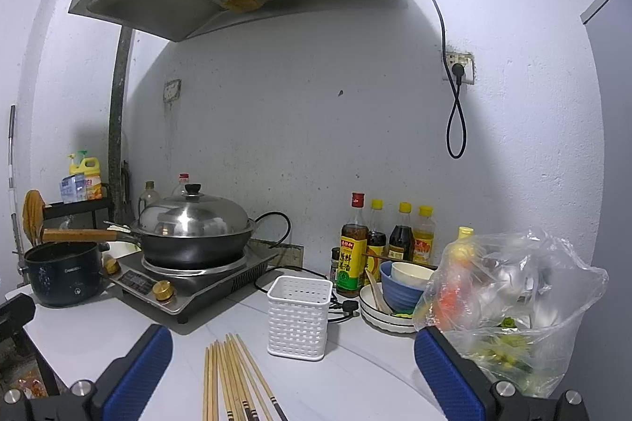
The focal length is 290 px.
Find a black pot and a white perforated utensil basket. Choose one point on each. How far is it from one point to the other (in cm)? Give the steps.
Black pot: pixel (64, 271), depth ≈ 52.1 cm
White perforated utensil basket: pixel (299, 341), depth ≈ 46.4 cm
Offset across the image ≈ 55.6 cm
Depth offset = 52.1 - 46.4 = 5.7 cm
Total distance = √(offset across the image² + depth offset²) = √(55.6² + 5.7²) = 55.9 cm
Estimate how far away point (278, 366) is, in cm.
45.3
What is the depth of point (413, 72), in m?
0.633
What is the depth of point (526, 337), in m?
0.245
